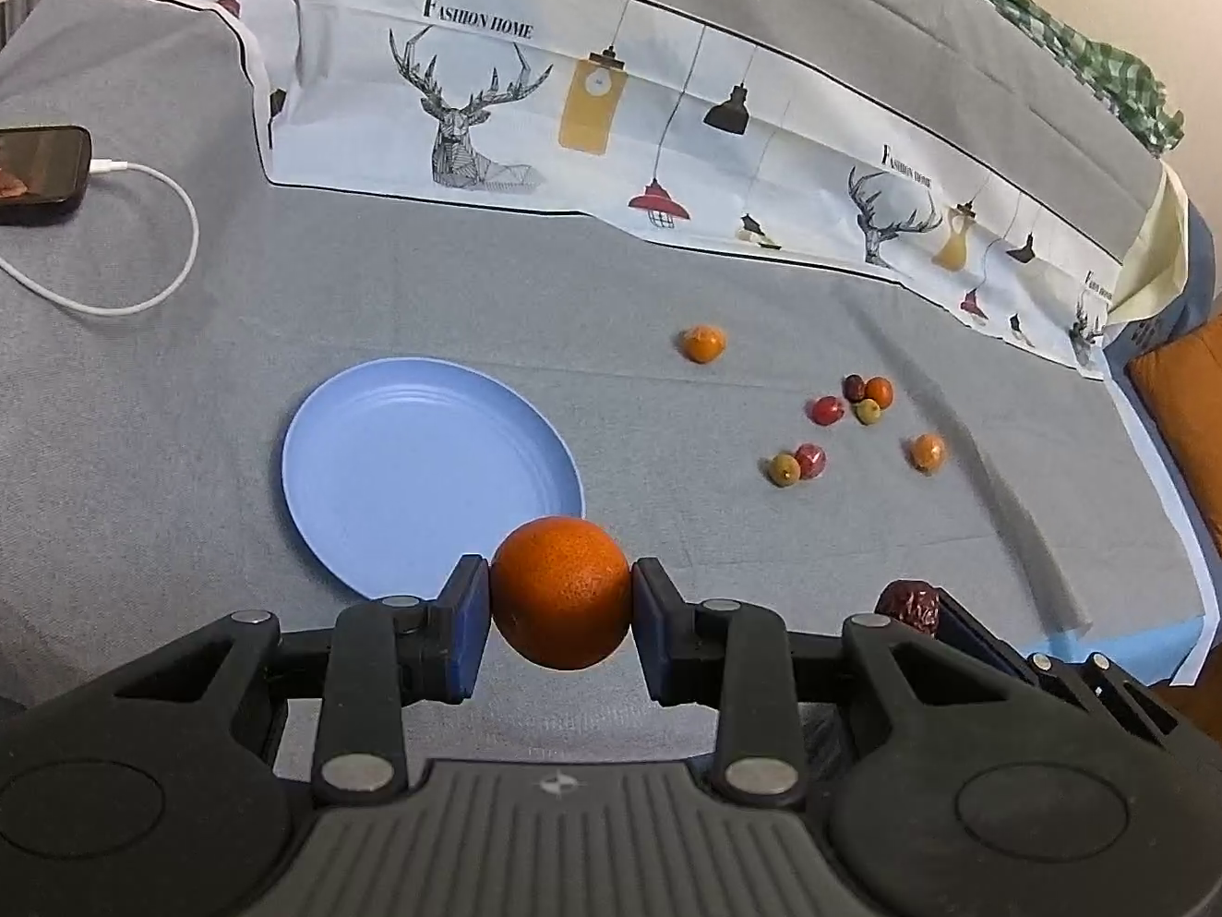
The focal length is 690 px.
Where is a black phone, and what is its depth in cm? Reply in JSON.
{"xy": [7, 175], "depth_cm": 25.1}
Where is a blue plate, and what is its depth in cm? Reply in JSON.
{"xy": [412, 463], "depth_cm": 45.0}
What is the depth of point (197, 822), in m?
0.047
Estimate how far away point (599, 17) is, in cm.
67.9
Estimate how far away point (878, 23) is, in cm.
71.2
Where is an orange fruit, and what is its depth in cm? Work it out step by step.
Pixel: (561, 580)
Edge pixels: (561, 517), (561, 669)
Size in pixels = 669 - 517 = 152 px
True size ~ 3.3 cm
Depth = focal length * true size / size in pixels = 690 * 3.3 / 152 = 15.0 cm
